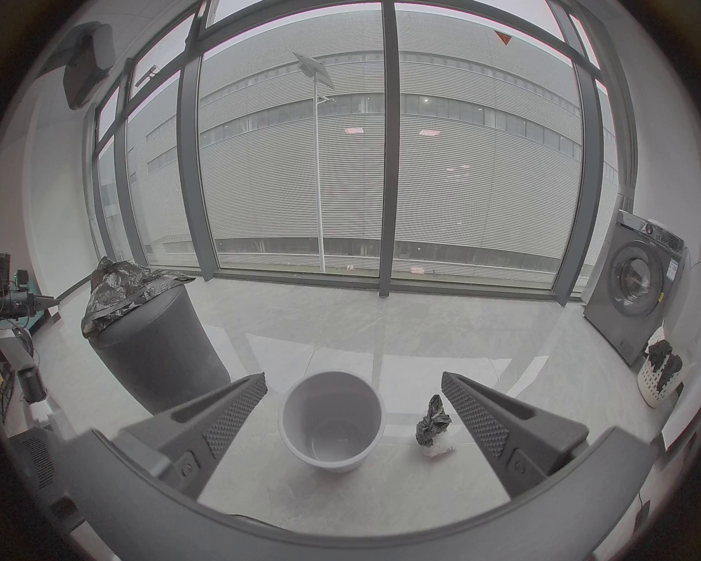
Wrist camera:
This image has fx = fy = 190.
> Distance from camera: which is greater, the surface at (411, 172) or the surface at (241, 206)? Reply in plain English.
Of the surface at (411, 172) and the surface at (241, 206), the more distant from the viewpoint is the surface at (241, 206).
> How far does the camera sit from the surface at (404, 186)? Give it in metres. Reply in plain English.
The z-distance from the camera to the surface at (404, 186) is 1.01 m.
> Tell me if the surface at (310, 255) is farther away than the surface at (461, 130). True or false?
True
